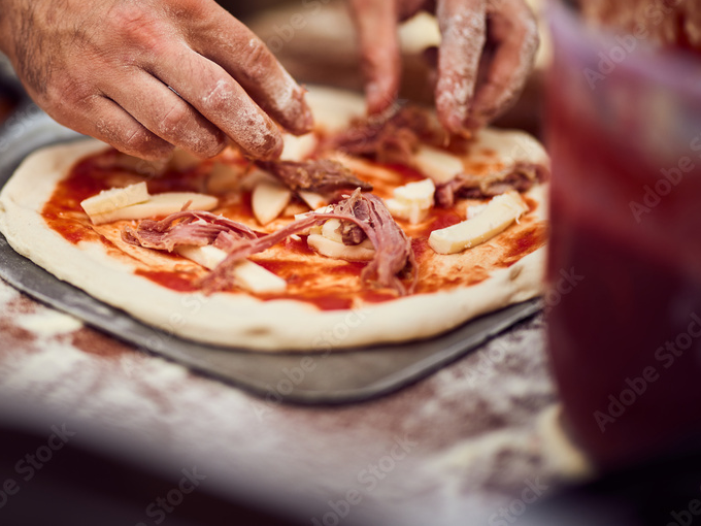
Q1. Compute the depth of the shredded meat topping located at x=349, y=211 in camera coordinates. (Unit: cm) Just the number.
A1. 54.9

Q2. Does the gap between the lens and the raw pizza dough located at x=246, y=309 exceed 90 centimeters?
A2. No

Q3. With pixel x=673, y=315 as zero, what's the depth of pixel x=402, y=424 (cm)? Just the number.
A3. 6.3

Q4. Estimate depth: the mozzarella piece located at x=158, y=206. (Unit: cm) Just the number.
A4. 57.9

Q5. What is the distance between the mozzarella piece located at x=158, y=206 and pixel x=391, y=331, measured point to point (cm)? Just the number.
A5. 16.8

